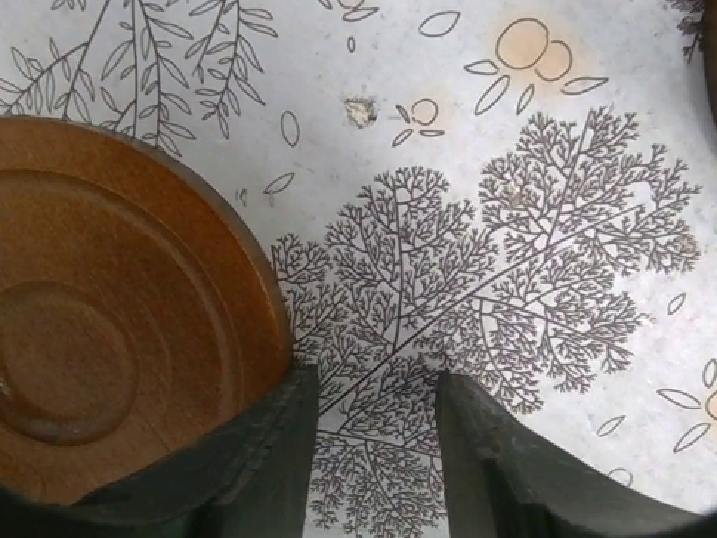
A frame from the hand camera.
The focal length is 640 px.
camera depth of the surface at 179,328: 5.7 in
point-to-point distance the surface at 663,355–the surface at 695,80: 2.4 in
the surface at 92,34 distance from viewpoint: 5.6 in
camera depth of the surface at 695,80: 5.3 in
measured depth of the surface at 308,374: 5.5 in
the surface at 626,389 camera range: 5.8 in
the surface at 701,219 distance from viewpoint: 5.4 in
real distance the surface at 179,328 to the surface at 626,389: 4.1 in
